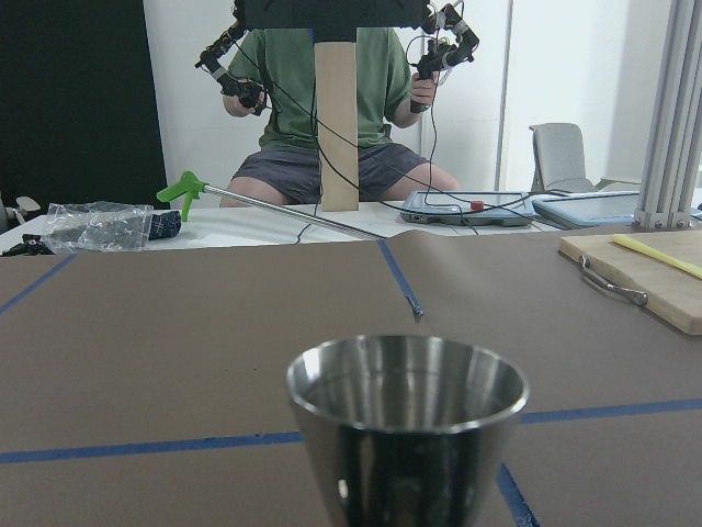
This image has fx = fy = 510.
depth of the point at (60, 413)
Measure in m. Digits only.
0.341
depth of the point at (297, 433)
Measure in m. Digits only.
0.317
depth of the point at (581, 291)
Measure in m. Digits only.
0.517
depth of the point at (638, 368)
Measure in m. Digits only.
0.378
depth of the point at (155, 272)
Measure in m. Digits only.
0.592
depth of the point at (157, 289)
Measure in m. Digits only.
0.545
